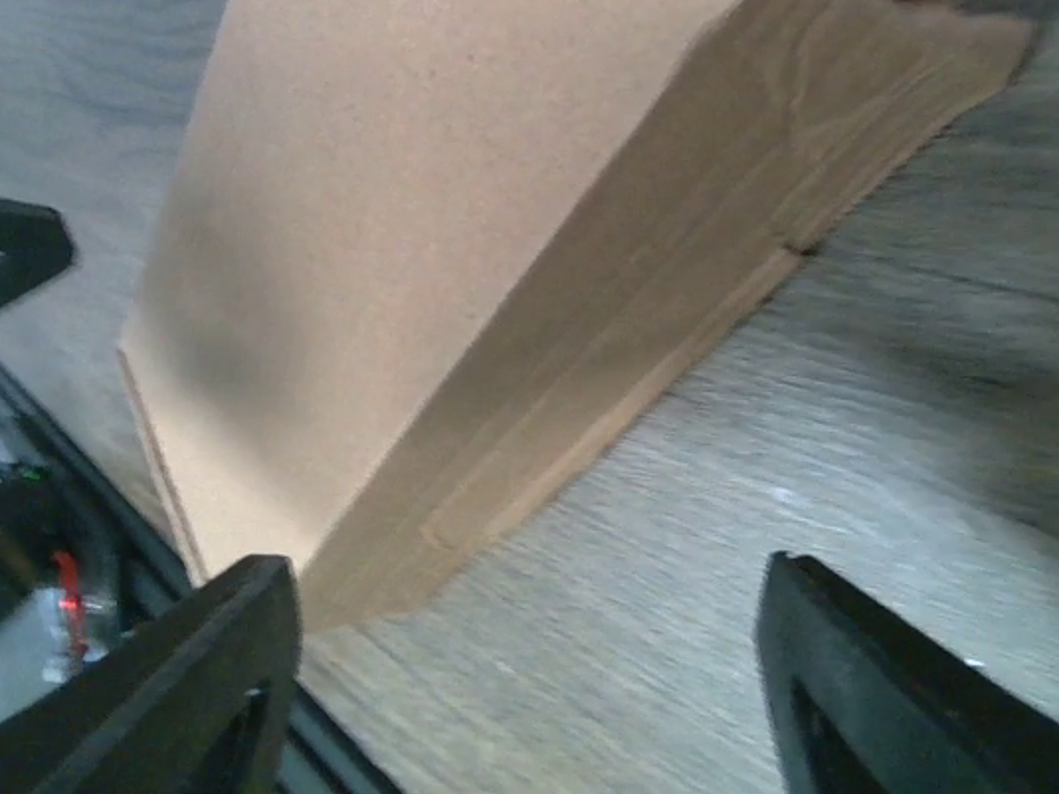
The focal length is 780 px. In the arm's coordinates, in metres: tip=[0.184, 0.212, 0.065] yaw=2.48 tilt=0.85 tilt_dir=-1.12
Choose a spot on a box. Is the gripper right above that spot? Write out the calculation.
Box: at (541, 103)
Where the gripper would land: (758, 497)
Gap right in the picture ≈ 0.000 m
Gap up in the picture ≈ 0.061 m
Picture right, in the arm's axes = (cos(yaw), sin(yaw)) = (cos(2.48), sin(2.48)) = (-0.789, 0.614)
Picture up, in the arm's axes = (-sin(yaw), cos(yaw)) = (-0.614, -0.789)
Move = gap right × picture right + gap up × picture up = 0.000 × (-0.789, 0.614) + 0.061 × (-0.614, -0.789) = (-0.037, -0.048) m
New position = tip + move = (0.184, 0.212) + (-0.037, -0.048) = (0.147, 0.164) m
Distance to move = √((-0.037)² + (-0.048)²) = 0.061 m
Lined up (within 0.02 m)? 0.061 ≥ 0.02, so no
